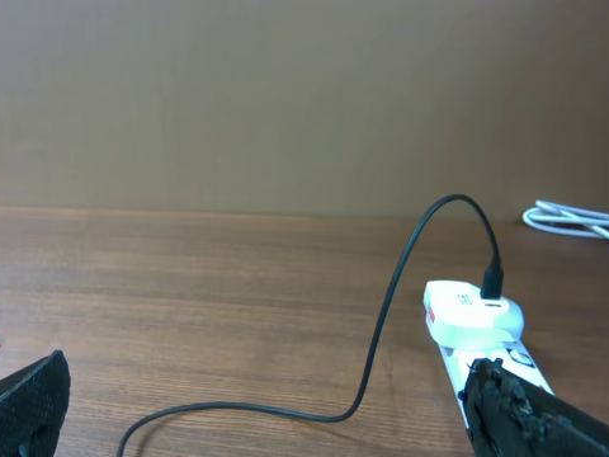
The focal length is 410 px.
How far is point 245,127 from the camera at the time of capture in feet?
1.964

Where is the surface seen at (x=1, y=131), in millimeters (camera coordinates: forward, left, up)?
(599, 474, 153)

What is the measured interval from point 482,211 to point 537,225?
7.6 cm

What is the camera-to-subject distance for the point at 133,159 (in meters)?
0.619

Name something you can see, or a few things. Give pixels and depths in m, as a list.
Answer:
- white socket (475, 315): 0.341 m
- thick white lead (602, 227): 0.606 m

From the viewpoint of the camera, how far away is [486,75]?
1.871 feet

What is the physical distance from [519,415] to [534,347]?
1.203ft

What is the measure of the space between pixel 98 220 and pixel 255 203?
245 millimetres

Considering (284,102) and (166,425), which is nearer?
(166,425)

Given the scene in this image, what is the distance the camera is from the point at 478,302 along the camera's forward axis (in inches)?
13.95

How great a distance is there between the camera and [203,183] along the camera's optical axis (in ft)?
2.088

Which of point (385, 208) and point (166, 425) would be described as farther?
point (385, 208)

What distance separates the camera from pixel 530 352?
1.271ft

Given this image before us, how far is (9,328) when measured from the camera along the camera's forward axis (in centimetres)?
37.9

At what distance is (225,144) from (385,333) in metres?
0.364

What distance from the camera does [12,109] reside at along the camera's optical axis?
585mm

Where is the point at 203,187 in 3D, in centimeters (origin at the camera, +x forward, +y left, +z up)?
(63.9, 16.0, 6.5)

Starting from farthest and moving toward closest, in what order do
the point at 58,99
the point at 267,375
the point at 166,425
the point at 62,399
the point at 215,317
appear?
1. the point at 58,99
2. the point at 215,317
3. the point at 267,375
4. the point at 166,425
5. the point at 62,399
